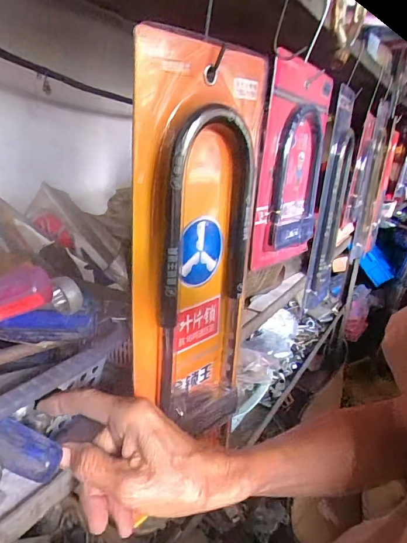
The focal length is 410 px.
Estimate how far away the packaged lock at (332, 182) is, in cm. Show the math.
Opposite edges: (351, 90), (312, 309)
Physical size ≈ 42.8 cm
Size in pixels = √((351 − 312)² + (309 − 90)²) = 222 px
Distance from the camera = focal length × physical size / size in pixels = 410 × 42.8 / 222 = 79.0 cm
